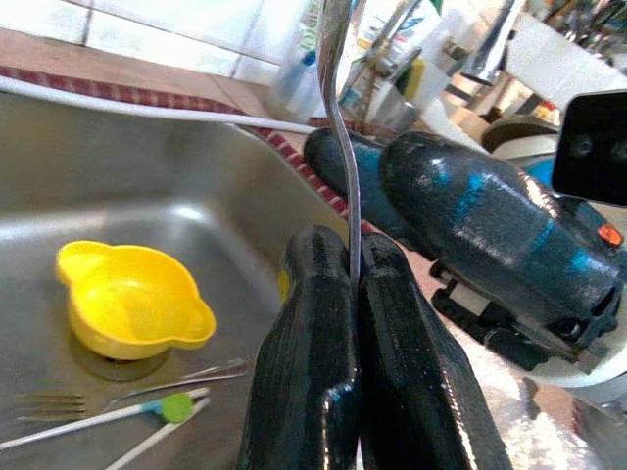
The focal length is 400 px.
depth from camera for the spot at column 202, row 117 16.4 in
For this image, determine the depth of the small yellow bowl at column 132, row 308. 14.5 in
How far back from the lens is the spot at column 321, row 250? 3.6 in
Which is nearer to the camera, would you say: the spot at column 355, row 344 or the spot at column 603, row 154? The spot at column 355, row 344
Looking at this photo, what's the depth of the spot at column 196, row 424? 13.7 in
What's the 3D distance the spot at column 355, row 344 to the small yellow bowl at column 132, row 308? 14.0 in
